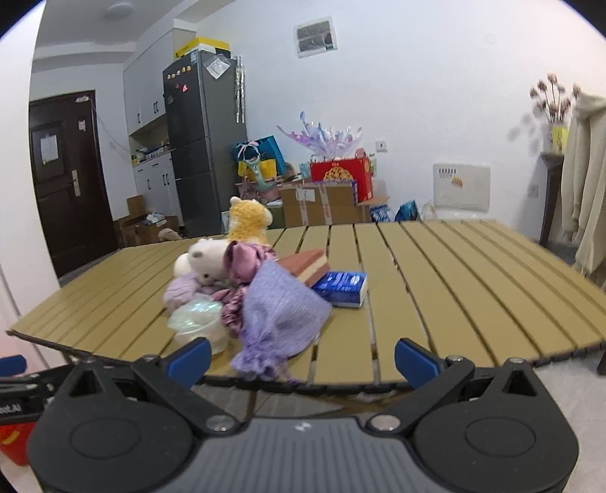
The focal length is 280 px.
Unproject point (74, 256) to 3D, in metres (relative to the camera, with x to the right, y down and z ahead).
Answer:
(-2.768, -0.209, 2.535)

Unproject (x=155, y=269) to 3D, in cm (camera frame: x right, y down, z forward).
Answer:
(-34.6, -0.9, 58.7)

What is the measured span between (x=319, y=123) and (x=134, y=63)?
8.967 feet

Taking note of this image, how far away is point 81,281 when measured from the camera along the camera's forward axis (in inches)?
23.38

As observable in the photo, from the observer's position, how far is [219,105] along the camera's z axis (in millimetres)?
2067

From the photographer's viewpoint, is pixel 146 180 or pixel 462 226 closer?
pixel 462 226

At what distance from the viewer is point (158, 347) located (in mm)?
307

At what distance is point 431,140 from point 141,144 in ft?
11.257

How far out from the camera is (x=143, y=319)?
377 mm

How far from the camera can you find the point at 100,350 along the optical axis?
0.303 metres

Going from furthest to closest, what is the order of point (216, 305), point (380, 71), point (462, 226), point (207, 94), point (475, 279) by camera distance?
point (207, 94)
point (380, 71)
point (462, 226)
point (475, 279)
point (216, 305)

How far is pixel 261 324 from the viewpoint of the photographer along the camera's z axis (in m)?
0.257

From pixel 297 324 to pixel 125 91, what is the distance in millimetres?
4140

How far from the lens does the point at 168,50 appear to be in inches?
81.06

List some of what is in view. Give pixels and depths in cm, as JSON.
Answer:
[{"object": "bag", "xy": [199, 322], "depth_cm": 26.5}, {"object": "pouch", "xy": [280, 314], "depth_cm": 26.5}]

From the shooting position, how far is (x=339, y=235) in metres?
0.652

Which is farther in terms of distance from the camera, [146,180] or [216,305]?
[146,180]

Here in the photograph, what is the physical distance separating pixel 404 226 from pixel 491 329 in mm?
445
